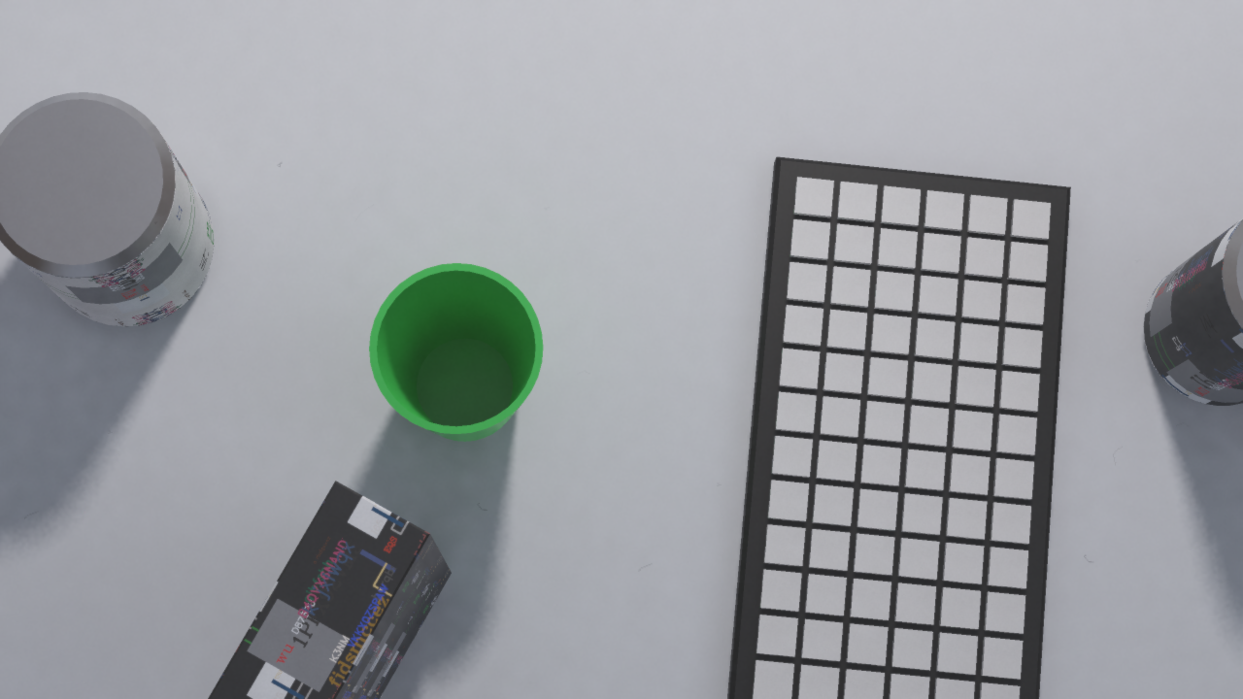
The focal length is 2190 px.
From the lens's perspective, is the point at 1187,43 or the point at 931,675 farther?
the point at 1187,43

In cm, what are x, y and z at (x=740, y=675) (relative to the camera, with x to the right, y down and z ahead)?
(5.0, 13.6, 91.5)

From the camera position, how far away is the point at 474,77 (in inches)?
38.24

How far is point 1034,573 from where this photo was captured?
92.7cm

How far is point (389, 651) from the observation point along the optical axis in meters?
0.848

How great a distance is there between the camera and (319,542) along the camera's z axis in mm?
752

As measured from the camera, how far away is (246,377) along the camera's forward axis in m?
0.944

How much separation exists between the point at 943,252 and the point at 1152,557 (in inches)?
6.27

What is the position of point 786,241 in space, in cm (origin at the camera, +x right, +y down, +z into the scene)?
(7.1, -4.7, 94.9)

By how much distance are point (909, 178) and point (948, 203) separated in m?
0.020

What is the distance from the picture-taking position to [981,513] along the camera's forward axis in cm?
92.8

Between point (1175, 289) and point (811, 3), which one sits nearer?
point (1175, 289)

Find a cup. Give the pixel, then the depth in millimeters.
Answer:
(456, 349), 945 millimeters

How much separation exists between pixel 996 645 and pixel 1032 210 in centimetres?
18.9

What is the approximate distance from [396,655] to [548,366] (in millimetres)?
145

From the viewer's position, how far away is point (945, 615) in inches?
36.21

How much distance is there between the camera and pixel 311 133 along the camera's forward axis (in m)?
0.964
